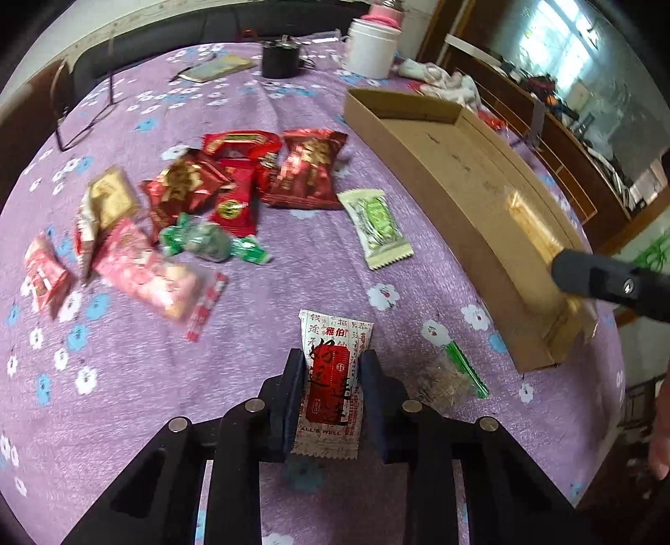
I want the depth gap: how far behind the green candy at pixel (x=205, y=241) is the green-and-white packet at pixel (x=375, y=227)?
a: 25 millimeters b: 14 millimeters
a
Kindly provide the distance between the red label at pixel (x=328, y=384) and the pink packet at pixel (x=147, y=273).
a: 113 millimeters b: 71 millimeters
a
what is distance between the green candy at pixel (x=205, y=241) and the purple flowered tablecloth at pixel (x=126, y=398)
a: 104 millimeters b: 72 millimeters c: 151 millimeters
a
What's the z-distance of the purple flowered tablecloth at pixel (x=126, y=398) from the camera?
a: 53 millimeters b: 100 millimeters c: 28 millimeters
b
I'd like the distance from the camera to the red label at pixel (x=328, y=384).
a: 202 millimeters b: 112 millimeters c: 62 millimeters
b
